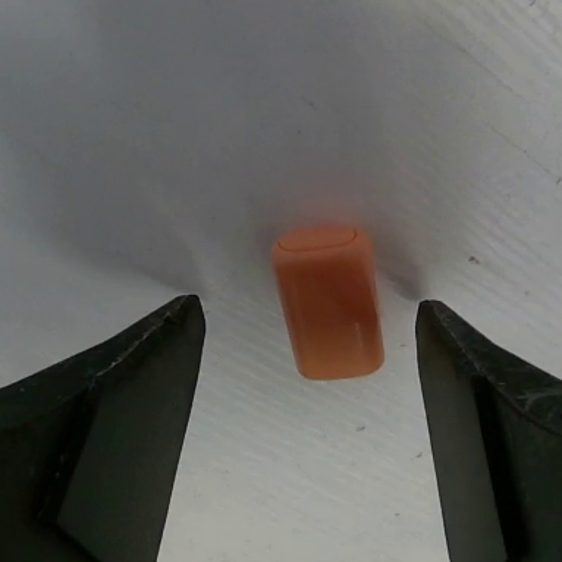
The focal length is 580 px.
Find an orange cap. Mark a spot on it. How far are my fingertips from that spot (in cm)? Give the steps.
Where the fingertips would meet: pixel (307, 311), depth ≈ 14.9 cm
Orange cap: pixel (327, 304), depth ≈ 13.7 cm
Forward = object depth - fingertip depth = 13.7 - 14.9 = -1.2 cm
Right of the fingertips ≈ 0.5 cm
Down from the fingertips ≈ -0.3 cm
Total distance = √(forward² + right² + down²) = √((-1.2)² + 0.5² + (-0.3)²) = 1.3 cm
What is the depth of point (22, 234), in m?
0.15
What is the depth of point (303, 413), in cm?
18.1
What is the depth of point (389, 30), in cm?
12.2
